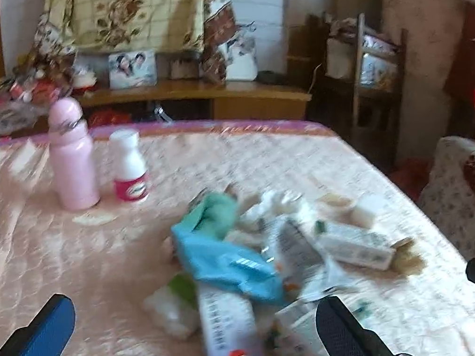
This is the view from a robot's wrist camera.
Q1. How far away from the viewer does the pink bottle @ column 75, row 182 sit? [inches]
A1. About 15.4 inches.

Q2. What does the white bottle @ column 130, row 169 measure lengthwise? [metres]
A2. About 0.106 metres.

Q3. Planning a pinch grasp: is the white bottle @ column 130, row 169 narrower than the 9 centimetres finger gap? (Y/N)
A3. Y.

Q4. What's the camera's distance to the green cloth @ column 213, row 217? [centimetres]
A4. About 33.8 centimetres.

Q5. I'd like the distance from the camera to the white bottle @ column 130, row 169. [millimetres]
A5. About 395 millimetres.

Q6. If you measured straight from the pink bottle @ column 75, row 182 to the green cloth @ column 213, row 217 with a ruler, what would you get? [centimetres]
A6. About 20.8 centimetres.

